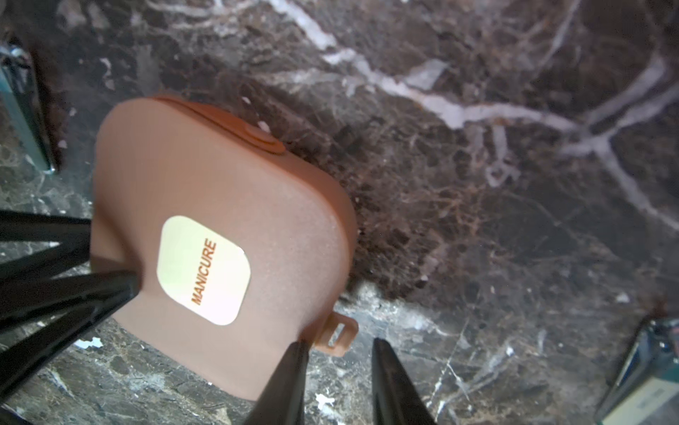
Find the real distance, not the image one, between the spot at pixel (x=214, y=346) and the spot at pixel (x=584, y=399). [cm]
16.8 cm.
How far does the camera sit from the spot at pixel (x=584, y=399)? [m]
0.107 m.
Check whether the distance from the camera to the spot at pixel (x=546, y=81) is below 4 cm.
No.
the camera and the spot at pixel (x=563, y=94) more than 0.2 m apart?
No.
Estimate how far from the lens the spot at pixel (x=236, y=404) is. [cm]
15.8 cm.
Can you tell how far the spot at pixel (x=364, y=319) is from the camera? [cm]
11.9 cm.
